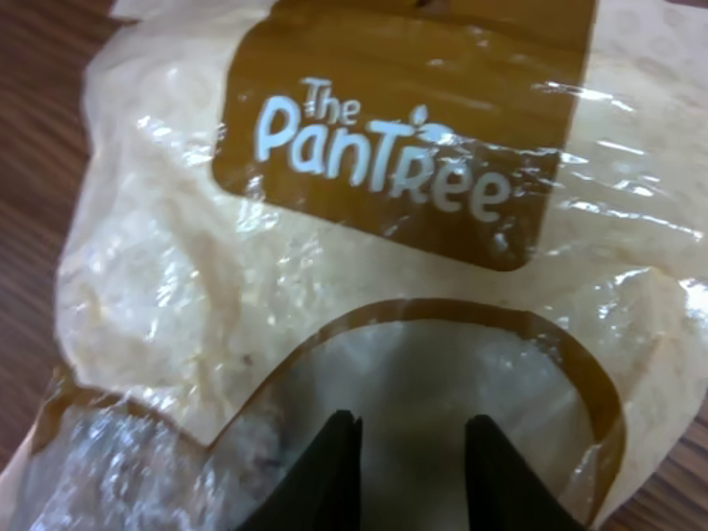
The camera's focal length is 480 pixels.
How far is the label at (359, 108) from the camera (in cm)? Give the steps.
True size ≈ 7.0 cm
Edge pixels: (231, 73), (558, 163)
Size in the image = √((558 - 231)² + (163 - 73)²) = 339 px
Distance from the camera = focal length × true size / size in the image = 480 × 7.0 / 339 = 9.9 cm
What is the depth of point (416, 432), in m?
0.094
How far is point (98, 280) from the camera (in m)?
0.096
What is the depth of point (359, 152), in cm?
9.6
